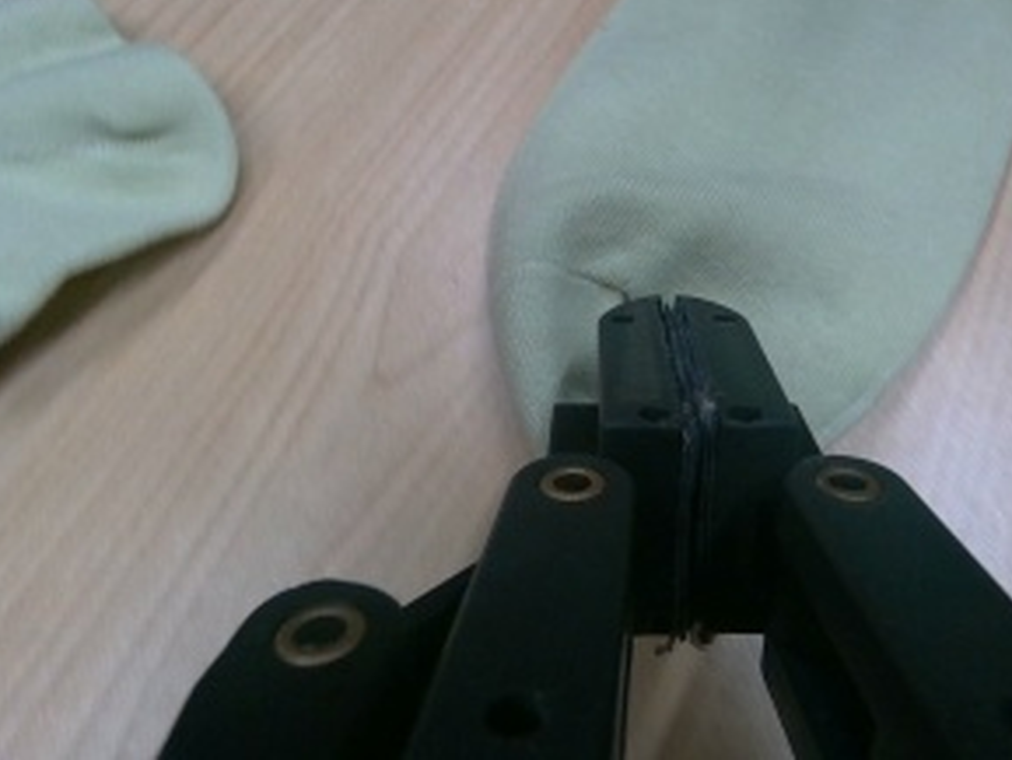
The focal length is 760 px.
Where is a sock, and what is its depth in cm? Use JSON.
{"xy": [758, 169], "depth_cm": 11.5}
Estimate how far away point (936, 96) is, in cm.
12.6
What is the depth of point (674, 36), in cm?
13.4
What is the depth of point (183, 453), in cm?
11.4
